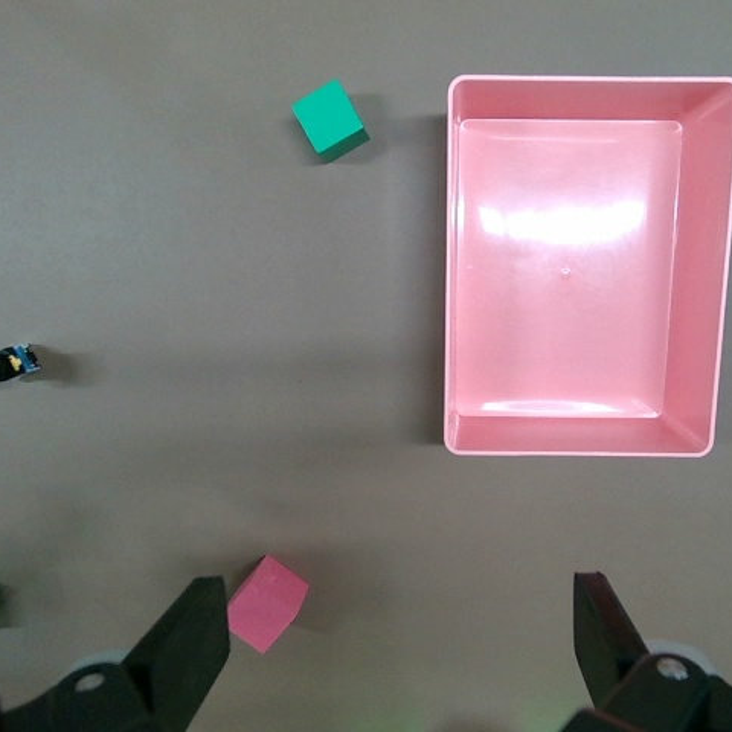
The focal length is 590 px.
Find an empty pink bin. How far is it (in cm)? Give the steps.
Location: (705, 267)
Edges: (591, 454), (595, 78)
Apparent size = √((595 - 591)² + (454 - 78)²) = 376 px
True size ≈ 32.5 cm
Depth = focal length × true size / apparent size = 590 × 32.5 / 376 = 51.0 cm
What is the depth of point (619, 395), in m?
0.62
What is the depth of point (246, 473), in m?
0.65
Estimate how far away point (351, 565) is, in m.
0.66
